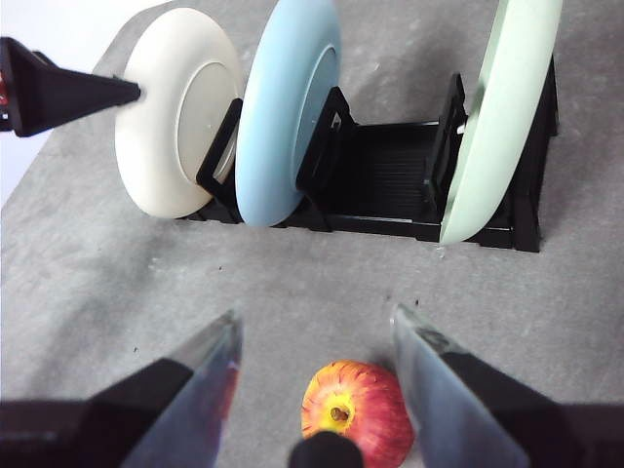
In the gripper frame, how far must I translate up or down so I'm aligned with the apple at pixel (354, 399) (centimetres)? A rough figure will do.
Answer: 12 cm down
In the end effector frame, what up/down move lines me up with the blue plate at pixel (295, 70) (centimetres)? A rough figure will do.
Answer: 7 cm up
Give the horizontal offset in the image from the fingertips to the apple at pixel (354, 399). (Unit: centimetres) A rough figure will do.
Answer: 2 cm to the right
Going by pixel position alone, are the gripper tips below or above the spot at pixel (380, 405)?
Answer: Above
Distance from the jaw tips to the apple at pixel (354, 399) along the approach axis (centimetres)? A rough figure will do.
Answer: About 10 cm
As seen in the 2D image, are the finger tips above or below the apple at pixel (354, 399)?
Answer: Above
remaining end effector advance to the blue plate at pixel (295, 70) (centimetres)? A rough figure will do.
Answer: About 19 cm
